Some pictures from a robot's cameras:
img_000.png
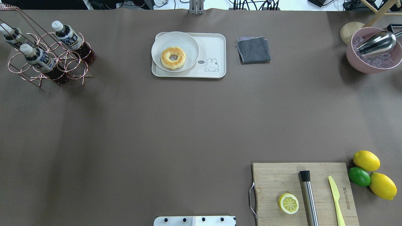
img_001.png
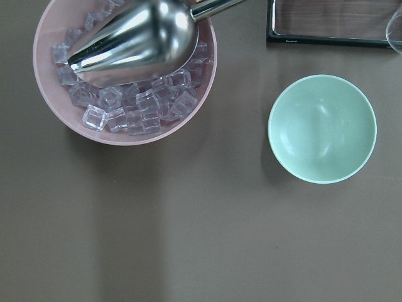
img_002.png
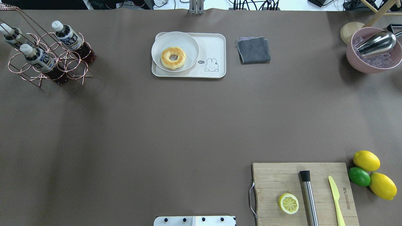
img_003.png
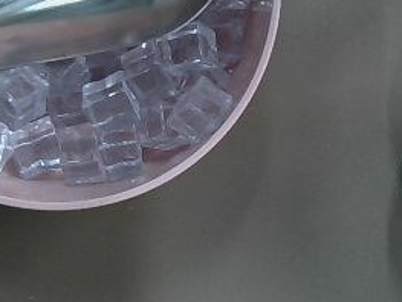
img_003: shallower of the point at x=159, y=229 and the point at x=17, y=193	point at x=17, y=193
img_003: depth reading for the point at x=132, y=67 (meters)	0.354
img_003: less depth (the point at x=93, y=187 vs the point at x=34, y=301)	point at x=93, y=187
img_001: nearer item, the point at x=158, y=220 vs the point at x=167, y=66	point at x=167, y=66
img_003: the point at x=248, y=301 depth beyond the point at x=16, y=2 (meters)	0.070
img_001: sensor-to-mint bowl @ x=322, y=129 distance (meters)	0.399
